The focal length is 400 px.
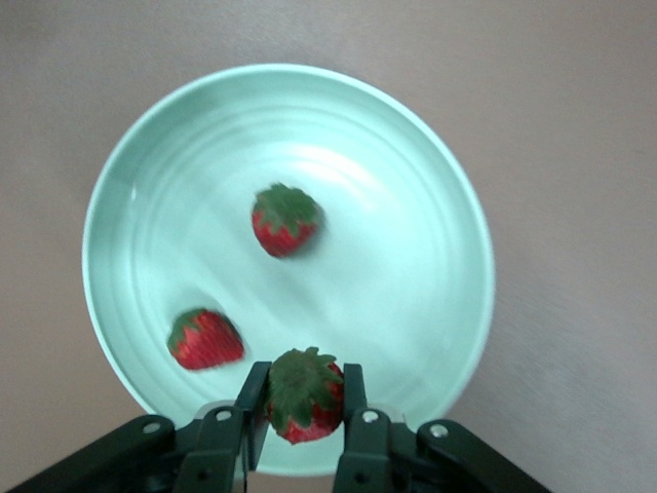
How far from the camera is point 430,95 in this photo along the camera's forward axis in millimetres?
190

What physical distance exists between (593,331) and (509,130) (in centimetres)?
11.0

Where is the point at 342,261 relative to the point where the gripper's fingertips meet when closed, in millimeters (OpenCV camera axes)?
(16, -57, 39)

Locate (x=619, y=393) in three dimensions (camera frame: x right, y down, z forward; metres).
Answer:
(0.149, 0.074, 0.204)

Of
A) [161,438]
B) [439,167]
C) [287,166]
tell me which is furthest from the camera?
[287,166]

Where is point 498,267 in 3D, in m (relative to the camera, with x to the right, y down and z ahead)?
(0.084, 0.008, 0.200)

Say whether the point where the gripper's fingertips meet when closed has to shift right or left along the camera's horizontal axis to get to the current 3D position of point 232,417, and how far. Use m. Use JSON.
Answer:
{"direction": "left", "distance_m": 0.019}

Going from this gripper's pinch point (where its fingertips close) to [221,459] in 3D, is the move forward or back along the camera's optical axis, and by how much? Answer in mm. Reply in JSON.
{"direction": "back", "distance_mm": 74}

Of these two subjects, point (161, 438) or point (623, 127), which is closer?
point (161, 438)

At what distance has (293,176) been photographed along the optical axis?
199 millimetres

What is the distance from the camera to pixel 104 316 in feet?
0.678

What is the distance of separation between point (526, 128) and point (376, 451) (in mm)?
162

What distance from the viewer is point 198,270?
0.213 metres

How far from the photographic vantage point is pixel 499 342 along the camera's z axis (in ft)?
0.677

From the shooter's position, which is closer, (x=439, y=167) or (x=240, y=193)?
(x=439, y=167)

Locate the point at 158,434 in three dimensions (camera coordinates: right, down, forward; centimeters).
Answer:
(-4.7, 5.0, 10.6)

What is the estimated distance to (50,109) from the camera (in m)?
0.215

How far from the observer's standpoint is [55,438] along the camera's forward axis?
251 millimetres

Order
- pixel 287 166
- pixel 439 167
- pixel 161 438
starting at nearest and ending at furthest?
pixel 161 438
pixel 439 167
pixel 287 166

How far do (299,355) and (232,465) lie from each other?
0.065m

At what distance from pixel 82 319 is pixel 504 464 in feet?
0.771

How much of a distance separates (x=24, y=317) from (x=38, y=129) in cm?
11.2

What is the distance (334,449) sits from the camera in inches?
8.12

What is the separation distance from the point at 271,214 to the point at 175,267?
0.072 meters

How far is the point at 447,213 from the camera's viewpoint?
185 millimetres

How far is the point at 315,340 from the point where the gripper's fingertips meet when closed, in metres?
0.049
